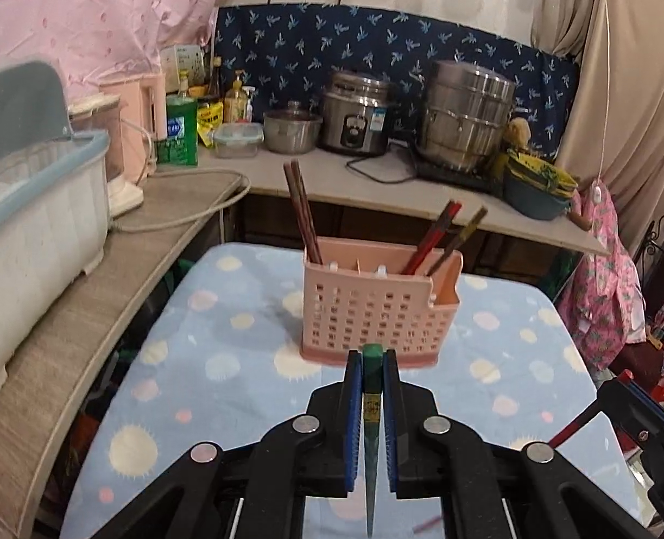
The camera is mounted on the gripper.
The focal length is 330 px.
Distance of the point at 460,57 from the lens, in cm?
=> 98 centimeters, roughly.
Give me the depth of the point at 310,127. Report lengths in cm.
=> Its depth is about 95 centimeters.
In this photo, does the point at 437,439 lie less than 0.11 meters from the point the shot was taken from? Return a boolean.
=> true
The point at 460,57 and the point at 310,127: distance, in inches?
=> Approximately 25 inches.
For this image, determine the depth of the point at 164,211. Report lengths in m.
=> 0.57 meters or so.
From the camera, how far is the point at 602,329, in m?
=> 0.86 meters or so.
